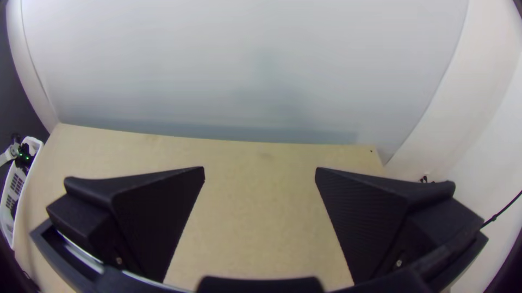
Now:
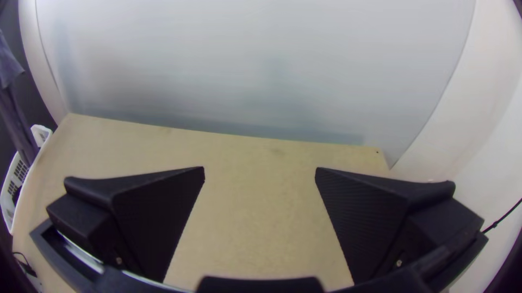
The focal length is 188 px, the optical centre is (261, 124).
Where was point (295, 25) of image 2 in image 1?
[281, 23]
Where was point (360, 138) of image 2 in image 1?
[353, 136]
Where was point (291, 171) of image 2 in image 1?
[281, 175]
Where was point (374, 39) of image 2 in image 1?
[365, 35]
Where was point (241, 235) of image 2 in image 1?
[233, 244]
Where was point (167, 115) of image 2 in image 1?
[155, 120]
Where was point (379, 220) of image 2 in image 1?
on the gripper
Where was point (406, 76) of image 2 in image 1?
[399, 72]
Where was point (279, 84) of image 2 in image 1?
[267, 85]
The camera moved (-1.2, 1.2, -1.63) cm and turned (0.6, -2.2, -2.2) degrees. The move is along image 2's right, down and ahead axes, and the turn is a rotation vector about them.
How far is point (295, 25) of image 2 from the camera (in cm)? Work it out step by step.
Same point in image 1: (281, 23)
Lens distortion: too large to triangulate
Depth ≈ 38.9 cm
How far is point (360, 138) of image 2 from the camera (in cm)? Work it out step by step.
Same point in image 1: (353, 136)
Lens distortion: too large to triangulate
Depth ≈ 62.4 cm
